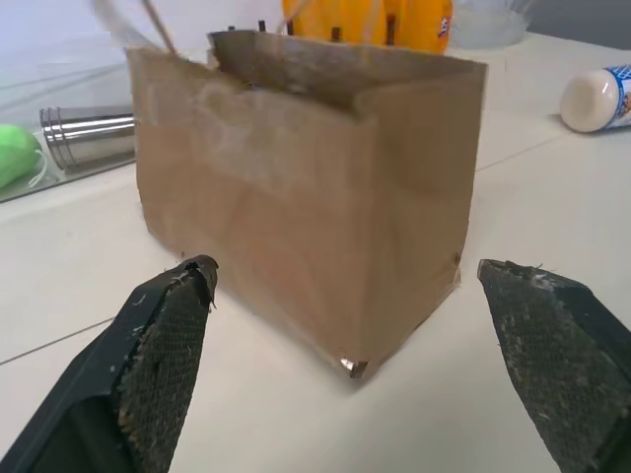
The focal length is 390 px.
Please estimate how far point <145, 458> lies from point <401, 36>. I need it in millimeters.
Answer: roughly 464 millimeters
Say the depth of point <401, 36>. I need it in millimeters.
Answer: 427 millimeters or so.
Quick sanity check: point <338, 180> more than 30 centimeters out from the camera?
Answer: Nope
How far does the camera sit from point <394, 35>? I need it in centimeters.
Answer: It's roughly 42.9 centimeters from the lens.
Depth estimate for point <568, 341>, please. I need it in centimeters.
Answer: It's roughly 6.8 centimeters from the lens.
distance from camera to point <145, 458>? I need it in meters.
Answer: I'd estimate 0.063 meters.
